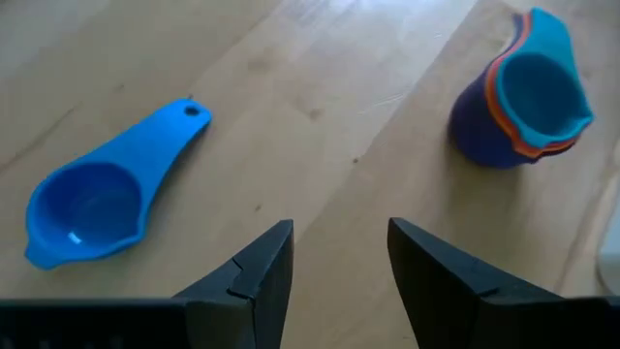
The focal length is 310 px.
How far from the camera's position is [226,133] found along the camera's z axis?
244mm

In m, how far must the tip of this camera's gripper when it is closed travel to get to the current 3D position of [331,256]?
0.127

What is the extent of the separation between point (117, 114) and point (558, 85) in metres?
0.334

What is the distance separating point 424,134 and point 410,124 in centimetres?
1.5

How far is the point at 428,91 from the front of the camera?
287mm

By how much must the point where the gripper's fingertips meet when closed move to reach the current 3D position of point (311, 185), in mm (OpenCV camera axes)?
(-11, -13, 134)

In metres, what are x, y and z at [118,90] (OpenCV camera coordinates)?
(-0.149, -0.067, 0.239)

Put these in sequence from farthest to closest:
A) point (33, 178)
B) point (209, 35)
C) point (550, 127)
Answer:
point (209, 35)
point (550, 127)
point (33, 178)

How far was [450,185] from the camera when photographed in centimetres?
26.4

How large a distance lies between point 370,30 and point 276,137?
0.469ft

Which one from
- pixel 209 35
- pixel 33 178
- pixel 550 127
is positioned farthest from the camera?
pixel 209 35

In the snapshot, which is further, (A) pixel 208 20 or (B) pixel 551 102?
(A) pixel 208 20

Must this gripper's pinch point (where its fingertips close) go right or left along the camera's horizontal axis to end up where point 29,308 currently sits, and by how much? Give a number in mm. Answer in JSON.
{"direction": "left", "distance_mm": 42}

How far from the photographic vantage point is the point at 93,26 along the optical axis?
0.820 ft

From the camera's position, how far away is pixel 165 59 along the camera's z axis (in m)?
0.252

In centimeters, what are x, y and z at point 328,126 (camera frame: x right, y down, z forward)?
(1.3, -4.2, 26.0)

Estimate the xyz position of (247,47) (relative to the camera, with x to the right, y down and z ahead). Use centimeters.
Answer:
(-5.6, -11.2, 26.8)

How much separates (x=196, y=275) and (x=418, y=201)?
0.579 feet

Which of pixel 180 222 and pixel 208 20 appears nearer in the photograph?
pixel 180 222

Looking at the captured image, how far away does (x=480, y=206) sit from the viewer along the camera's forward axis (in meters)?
0.263

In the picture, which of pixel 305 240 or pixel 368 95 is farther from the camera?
pixel 368 95

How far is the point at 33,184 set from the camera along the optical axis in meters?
0.211

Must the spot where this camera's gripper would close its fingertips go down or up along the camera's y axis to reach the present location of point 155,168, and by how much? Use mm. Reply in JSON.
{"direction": "up", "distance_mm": 25}

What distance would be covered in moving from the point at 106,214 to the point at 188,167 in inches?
2.41

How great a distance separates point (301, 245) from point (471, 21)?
286 mm

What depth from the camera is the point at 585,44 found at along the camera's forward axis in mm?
339

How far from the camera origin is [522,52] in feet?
0.755
